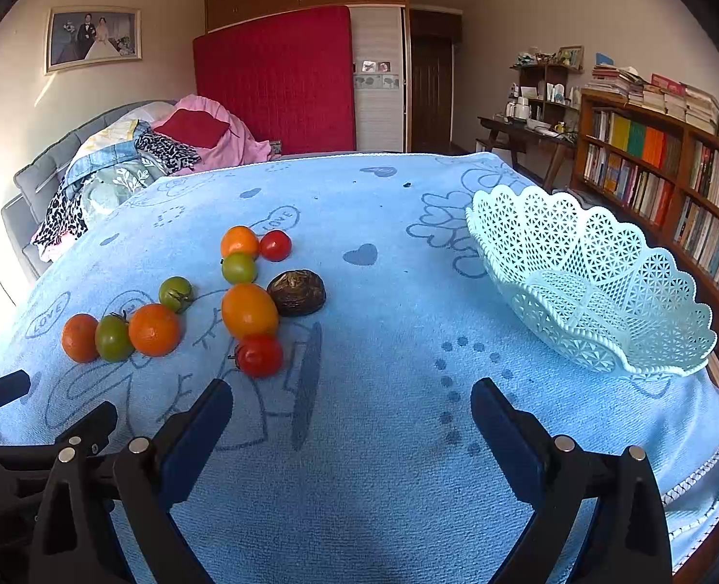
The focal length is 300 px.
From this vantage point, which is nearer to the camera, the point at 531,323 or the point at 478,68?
the point at 531,323

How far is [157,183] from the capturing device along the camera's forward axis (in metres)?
0.54

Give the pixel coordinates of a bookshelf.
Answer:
(652,166)

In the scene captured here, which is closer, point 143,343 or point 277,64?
point 143,343

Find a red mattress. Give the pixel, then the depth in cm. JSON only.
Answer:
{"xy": [275, 79], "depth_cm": 243.6}

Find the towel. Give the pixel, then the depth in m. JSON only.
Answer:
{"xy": [377, 490], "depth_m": 0.112}

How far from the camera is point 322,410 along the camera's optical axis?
0.15 m

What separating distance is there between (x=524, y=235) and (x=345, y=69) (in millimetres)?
3081

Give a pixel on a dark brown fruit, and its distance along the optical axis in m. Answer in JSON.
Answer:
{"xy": [298, 293], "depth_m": 0.195}

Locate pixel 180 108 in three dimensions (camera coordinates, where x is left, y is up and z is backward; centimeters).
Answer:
(123.0, 129.5, -150.2)

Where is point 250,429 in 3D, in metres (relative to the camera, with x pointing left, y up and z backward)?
(0.057, -0.072, -0.136)

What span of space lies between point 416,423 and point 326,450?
1.87 inches

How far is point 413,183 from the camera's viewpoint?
41.5cm

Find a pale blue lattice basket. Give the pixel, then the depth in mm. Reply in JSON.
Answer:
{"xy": [590, 277], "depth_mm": 210}

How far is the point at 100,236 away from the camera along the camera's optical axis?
0.34m

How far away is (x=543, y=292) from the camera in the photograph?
0.20 metres

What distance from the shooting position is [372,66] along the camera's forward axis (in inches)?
103.22

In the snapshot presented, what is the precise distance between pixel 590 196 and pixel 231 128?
2346 mm

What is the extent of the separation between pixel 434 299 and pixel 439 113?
5687 millimetres

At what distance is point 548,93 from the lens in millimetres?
1481

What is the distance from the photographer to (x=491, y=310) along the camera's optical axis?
202 mm

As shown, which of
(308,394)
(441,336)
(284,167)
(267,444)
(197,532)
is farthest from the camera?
(284,167)

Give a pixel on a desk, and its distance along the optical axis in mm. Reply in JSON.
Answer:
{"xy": [524, 132], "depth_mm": 1531}
